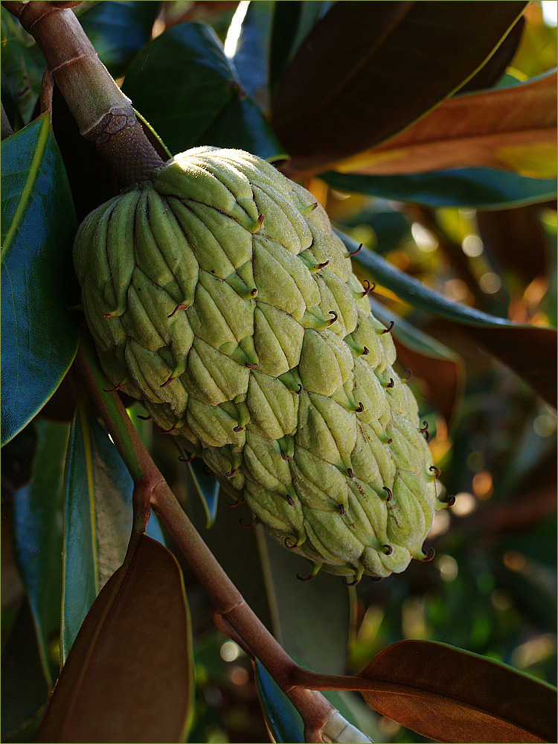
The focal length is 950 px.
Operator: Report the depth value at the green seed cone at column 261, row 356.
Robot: 0.186 m
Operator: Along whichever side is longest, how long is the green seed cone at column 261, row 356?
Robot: 0.093 m
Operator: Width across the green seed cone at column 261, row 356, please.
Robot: 0.049 m
